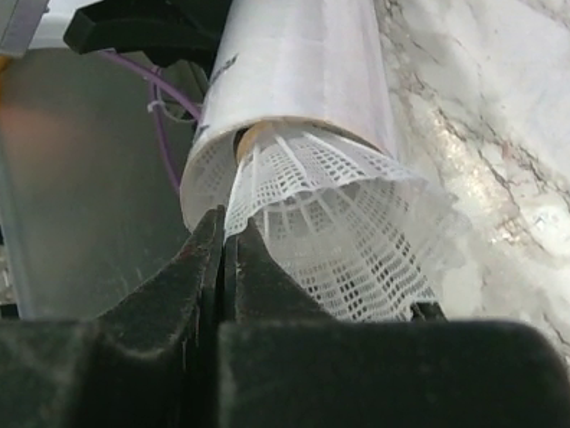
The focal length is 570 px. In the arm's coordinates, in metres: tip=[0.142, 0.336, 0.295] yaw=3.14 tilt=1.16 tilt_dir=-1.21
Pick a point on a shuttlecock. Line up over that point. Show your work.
Shuttlecock: at (343, 215)
Where the gripper would land: (280, 221)
Offset right in the picture ≈ 0.015 m
Offset up in the picture ≈ 0.002 m
Picture right, in the arm's axes = (cos(yaw), sin(yaw)) = (cos(3.14), sin(3.14)) = (-1.000, 0.002)
Picture up, in the arm's axes = (-sin(yaw), cos(yaw)) = (-0.002, -1.000)
Move = offset right * picture right + offset up * picture up = 0.015 * (-1.000, 0.002) + 0.002 * (-0.002, -1.000) = (-0.015, -0.002) m
New position = tip + move = (0.142, 0.336) + (-0.015, -0.002) = (0.127, 0.334) m
Length of the move = sqrt((-0.015)^2 + (-0.002)^2) = 0.015 m
Lined up already (within 0.02 m)? 0.015 < 0.02, so yes
